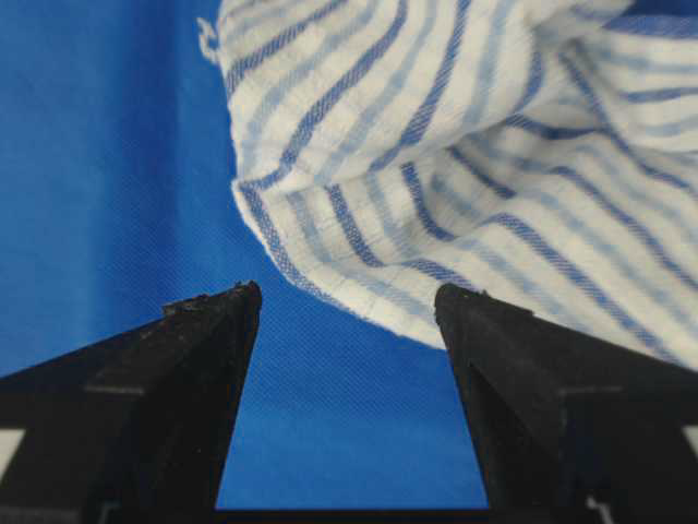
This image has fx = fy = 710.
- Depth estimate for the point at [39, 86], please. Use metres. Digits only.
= 0.242
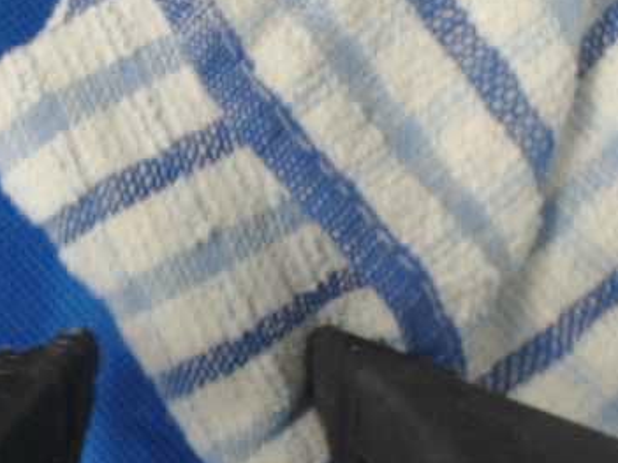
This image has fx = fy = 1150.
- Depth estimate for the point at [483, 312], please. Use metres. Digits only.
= 0.167
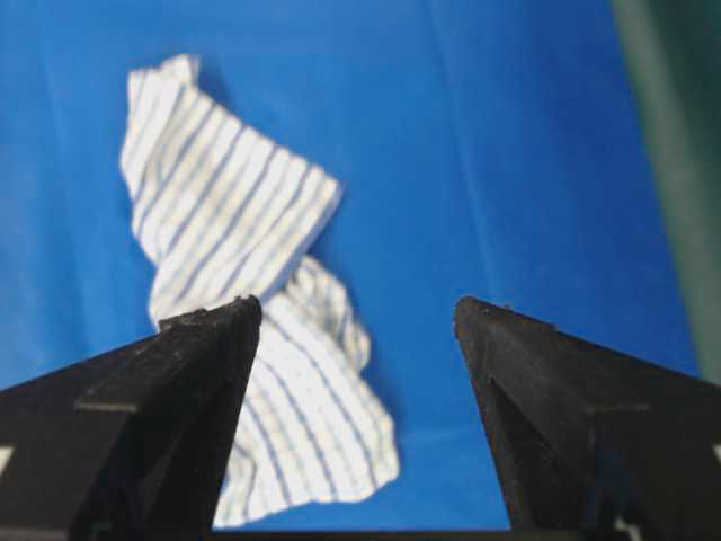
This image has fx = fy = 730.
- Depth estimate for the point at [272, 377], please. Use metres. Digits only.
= 0.463
